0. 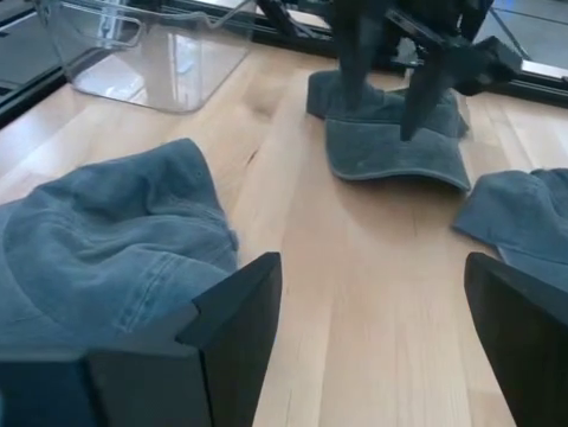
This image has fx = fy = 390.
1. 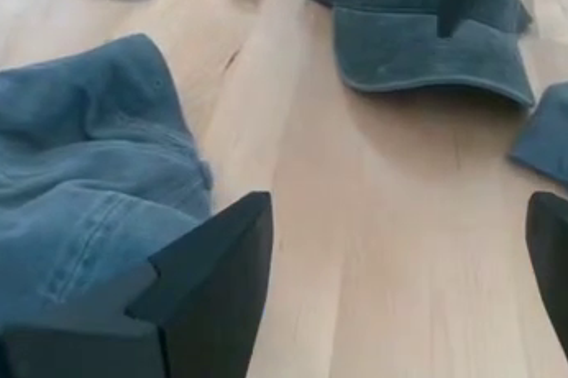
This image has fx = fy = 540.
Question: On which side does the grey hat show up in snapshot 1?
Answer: Right.

